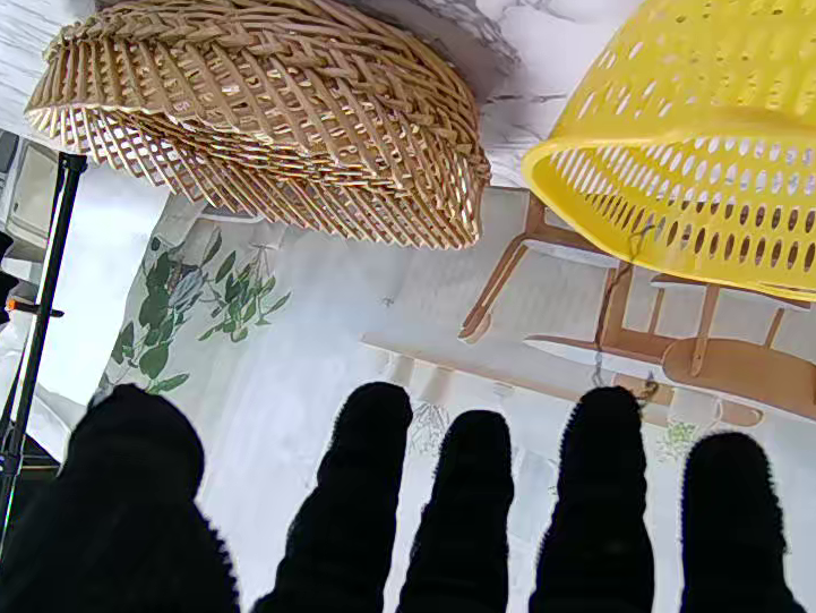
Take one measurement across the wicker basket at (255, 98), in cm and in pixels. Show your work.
Real size ~ 24.0 cm
Opposite edges: (49, 49), (482, 151)
Apparent size = sqrt((482 - 49)**2 + (151 - 49)**2) = 445 px
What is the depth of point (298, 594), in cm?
10.7
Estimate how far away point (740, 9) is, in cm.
17.0
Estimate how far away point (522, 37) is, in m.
0.266
